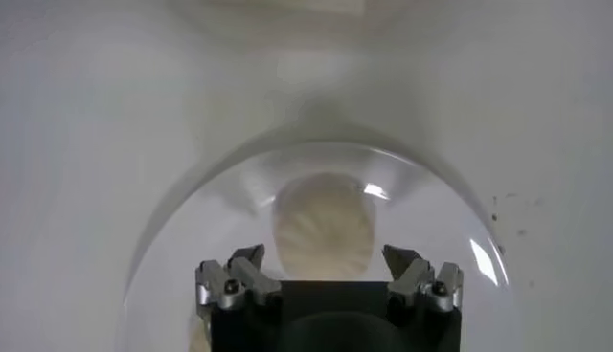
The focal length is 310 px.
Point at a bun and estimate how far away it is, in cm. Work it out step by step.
Location: (323, 225)
Edges: (273, 226), (374, 226)
Size in the image = 374 - 273 = 101 px
Actual size: about 8.4 cm
Depth = focal length * actual size / size in the image = 310 * 8.4 / 101 = 25.8 cm
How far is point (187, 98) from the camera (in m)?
0.257
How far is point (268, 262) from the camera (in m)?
0.252
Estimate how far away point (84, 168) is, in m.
0.248
